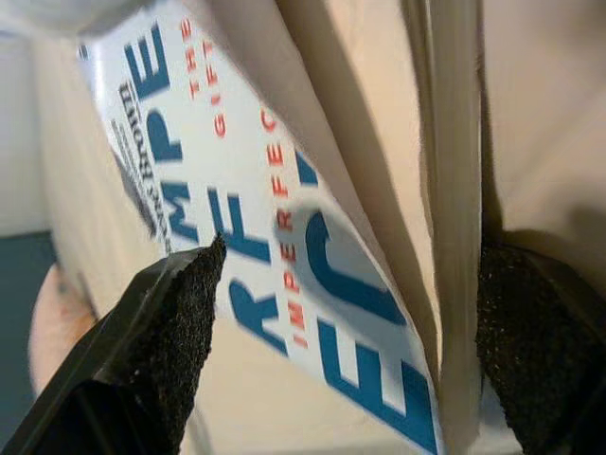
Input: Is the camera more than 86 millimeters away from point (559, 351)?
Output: No.
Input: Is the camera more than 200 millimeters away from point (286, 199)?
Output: No.
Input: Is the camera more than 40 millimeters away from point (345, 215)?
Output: Yes.
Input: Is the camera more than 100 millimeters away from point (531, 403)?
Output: No.
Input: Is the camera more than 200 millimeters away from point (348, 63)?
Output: No.
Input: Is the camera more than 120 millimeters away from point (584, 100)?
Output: No.
